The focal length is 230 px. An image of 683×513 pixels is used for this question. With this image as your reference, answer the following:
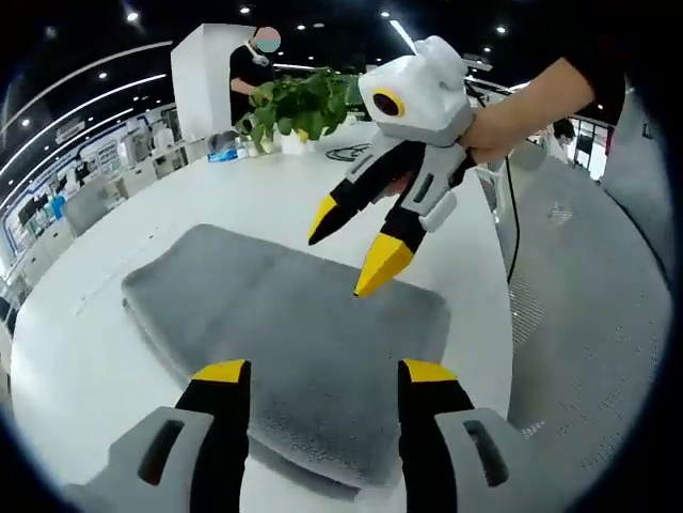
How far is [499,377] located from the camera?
5.52 inches

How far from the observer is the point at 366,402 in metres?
0.141

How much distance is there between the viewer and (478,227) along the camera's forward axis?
1.057 ft

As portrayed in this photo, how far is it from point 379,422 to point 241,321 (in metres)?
0.153

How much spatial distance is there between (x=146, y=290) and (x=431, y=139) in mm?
364

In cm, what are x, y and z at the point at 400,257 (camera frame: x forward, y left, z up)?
(15.1, -4.6, 0.3)

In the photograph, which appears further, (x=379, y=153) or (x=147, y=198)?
(x=147, y=198)

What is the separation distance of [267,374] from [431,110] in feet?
0.748

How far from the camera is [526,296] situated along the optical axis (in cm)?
20.0

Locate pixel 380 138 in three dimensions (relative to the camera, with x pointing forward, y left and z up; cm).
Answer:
(19.2, -4.5, 11.7)

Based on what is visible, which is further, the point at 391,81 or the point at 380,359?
the point at 380,359

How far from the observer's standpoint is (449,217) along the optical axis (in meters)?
0.345

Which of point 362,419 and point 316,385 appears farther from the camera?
point 316,385

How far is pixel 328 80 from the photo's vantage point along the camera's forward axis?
1.758ft

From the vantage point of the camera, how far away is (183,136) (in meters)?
2.647

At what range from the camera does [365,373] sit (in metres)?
0.161

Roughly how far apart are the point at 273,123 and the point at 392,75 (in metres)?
0.577

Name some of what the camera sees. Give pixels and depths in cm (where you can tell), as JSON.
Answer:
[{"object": "person", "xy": [254, 75], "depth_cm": 113.4}, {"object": "white table", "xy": [96, 363]}, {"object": "grey towel", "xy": [292, 342], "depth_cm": 18.5}, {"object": "potted plant", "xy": [302, 105], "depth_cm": 53.4}]
